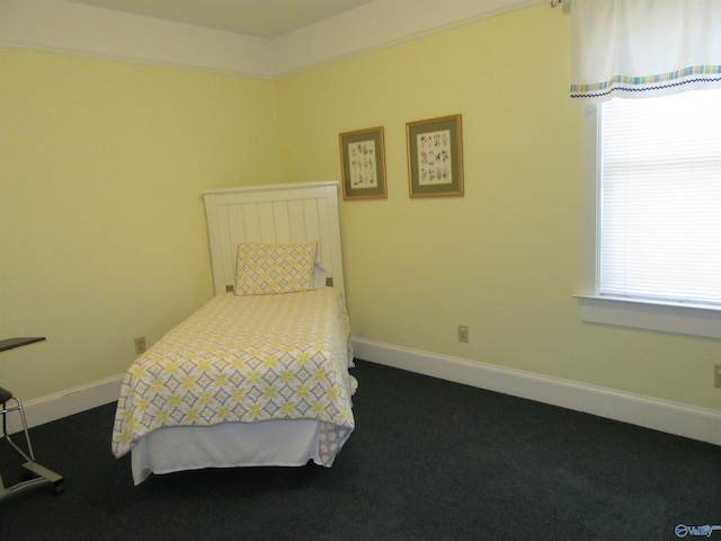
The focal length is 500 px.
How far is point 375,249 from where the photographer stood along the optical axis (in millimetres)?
3770

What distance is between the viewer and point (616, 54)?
7.82 ft

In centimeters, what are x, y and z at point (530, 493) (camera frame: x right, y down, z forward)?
(73, 96, 217)

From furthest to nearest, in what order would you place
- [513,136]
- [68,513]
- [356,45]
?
[356,45], [513,136], [68,513]

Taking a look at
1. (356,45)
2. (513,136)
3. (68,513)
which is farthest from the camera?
(356,45)

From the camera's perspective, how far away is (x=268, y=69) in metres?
4.16

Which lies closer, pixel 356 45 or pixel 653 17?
pixel 653 17

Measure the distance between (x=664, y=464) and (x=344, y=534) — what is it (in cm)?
148

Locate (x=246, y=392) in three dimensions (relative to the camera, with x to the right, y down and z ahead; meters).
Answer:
(-0.52, 0.55, 2.28)

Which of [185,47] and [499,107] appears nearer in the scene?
[499,107]

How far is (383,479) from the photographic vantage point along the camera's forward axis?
7.69 feet

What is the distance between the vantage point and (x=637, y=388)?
2.64m

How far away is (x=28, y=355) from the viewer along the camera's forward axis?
3.09m

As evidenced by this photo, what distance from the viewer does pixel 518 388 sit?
3109mm

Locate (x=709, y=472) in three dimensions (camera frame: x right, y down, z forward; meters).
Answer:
(1.53, 0.89, 2.21)

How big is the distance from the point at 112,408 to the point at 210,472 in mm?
1243

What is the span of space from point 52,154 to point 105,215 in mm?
471

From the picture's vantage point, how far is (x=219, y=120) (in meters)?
3.91

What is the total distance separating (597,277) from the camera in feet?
8.90

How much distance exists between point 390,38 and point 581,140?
1.49 metres

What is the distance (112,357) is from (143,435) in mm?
1406

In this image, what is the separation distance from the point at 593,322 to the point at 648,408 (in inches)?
19.7

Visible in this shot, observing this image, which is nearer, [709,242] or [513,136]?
[709,242]
